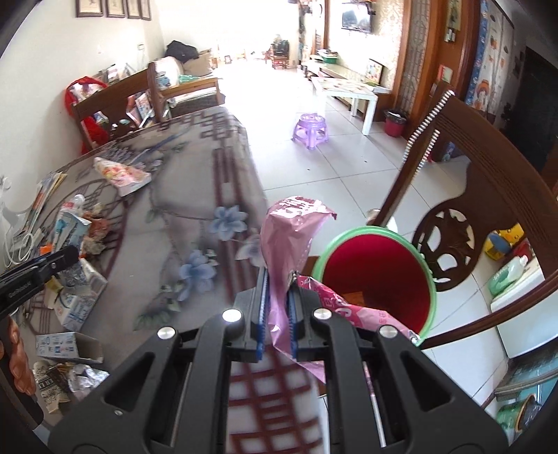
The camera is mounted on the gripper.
Q1. From the viewpoint of this shot, is the point at (x=319, y=55) under 150cm away? Answer yes or no.
A1. no

Q2. What's the depth of the point at (x=430, y=266) in this frame, in cm?
A2. approx. 35.8cm

Q3. In the actual world, the point at (x=430, y=266) is how far from the point at (x=186, y=211), in cm?
A3. approx. 48.3cm

Q4. Please tell me whether the point at (x=250, y=402) or the point at (x=103, y=290) is farther from the camera.
A4. the point at (x=103, y=290)

